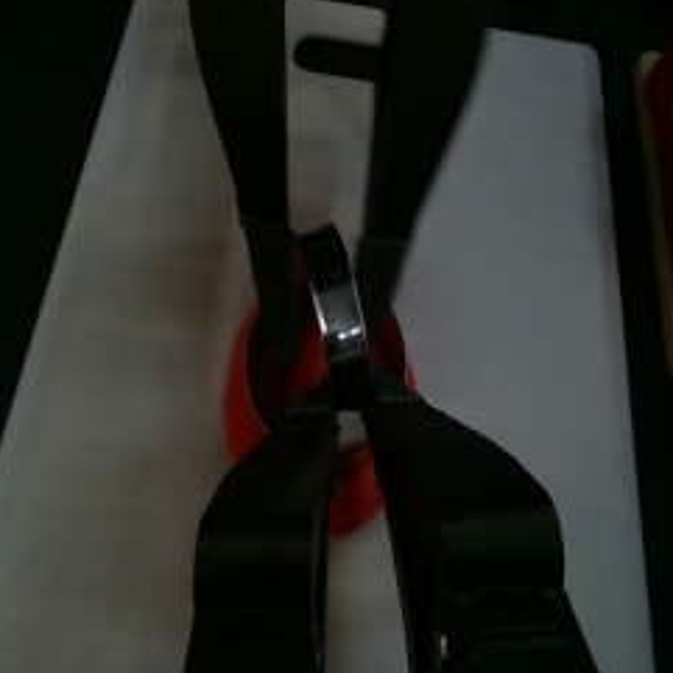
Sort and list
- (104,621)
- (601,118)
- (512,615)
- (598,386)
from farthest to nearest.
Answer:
(601,118) > (598,386) > (104,621) > (512,615)

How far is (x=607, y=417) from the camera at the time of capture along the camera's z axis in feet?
0.629

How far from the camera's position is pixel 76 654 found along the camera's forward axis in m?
0.153

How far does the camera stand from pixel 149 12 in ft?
0.830

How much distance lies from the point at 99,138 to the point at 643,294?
0.920ft

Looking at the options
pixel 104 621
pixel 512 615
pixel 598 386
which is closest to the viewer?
pixel 512 615

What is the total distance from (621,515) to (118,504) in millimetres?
203

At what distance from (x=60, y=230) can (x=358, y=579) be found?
0.183 meters

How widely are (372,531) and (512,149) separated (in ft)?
0.550

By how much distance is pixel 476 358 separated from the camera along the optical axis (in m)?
0.197

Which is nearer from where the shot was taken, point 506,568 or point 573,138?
point 506,568

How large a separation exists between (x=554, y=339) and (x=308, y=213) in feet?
0.406

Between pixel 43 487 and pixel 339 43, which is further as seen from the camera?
pixel 339 43

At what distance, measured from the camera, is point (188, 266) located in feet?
0.668

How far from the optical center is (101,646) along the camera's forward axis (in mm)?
154

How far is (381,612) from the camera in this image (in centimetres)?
16.3

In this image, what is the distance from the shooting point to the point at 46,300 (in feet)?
0.639

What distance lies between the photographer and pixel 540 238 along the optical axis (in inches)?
8.62

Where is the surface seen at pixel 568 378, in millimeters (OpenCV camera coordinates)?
(104, 14, 196)

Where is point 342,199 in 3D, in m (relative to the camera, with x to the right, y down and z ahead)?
(0.003, -0.051, 0.219)

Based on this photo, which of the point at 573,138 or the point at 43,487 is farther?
the point at 573,138

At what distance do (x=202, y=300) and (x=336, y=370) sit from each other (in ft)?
0.356

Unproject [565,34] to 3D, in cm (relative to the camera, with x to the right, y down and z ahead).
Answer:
(13.8, -13.6, 26.5)
